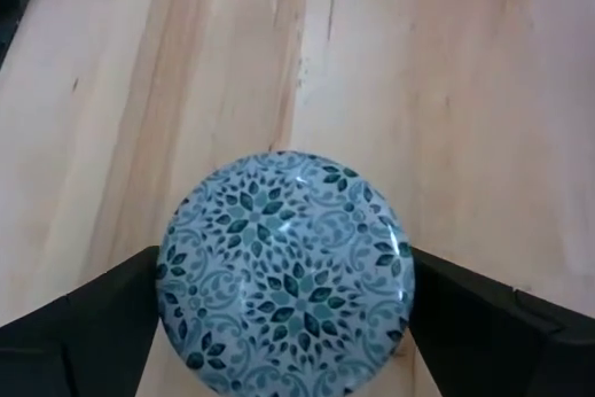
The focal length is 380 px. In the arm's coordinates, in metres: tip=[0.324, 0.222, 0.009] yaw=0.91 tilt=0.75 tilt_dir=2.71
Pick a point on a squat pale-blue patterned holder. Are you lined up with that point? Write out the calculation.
Squat pale-blue patterned holder: pixel (284, 273)
Going straight down, the gripper lands at: (288, 267)
Offset right in the image ≈ 0.001 m
Offset up in the image ≈ -0.004 m
Image right, in the arm's axes = (cos(yaw), sin(yaw)) = (cos(0.91), sin(0.91)) = (0.614, 0.790)
Image up, in the arm's axes = (-sin(yaw), cos(yaw)) = (-0.790, 0.614)
Move = offset right × image right + offset up × image up = 0.001 × (0.614, 0.790) + (-0.004) × (-0.790, 0.614) = (0.004, -0.002) m
New position = tip + move = (0.324, 0.222) + (0.004, -0.002) = (0.328, 0.220) m
Length of the move = √(0.004² + (-0.002)²) = 0.004 m
Lined up (within 0.02 m)? 0.004 < 0.02, so yes
